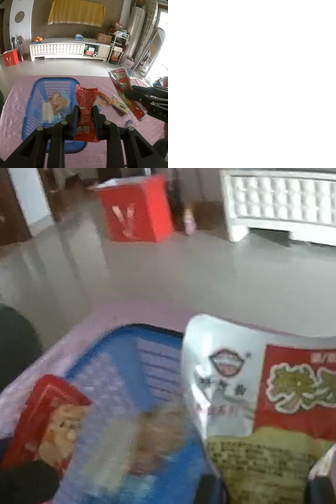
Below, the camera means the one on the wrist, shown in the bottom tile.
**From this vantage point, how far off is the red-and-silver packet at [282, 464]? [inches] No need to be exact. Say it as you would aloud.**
Five inches

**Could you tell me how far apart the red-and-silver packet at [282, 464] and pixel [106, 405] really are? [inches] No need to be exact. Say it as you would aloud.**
Thirteen inches

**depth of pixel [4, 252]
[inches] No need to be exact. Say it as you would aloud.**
One hundred sixteen inches

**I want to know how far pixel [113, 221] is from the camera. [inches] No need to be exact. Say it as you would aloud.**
Eighty-four inches

